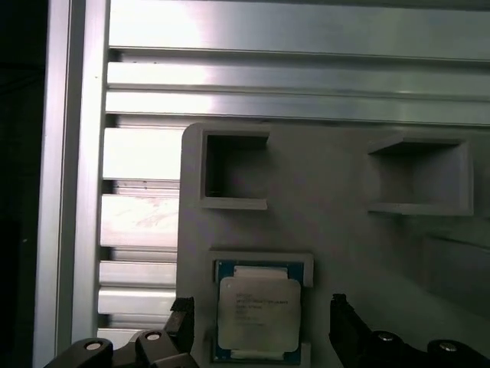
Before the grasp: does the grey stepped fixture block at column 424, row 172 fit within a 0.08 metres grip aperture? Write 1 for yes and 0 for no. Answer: 1
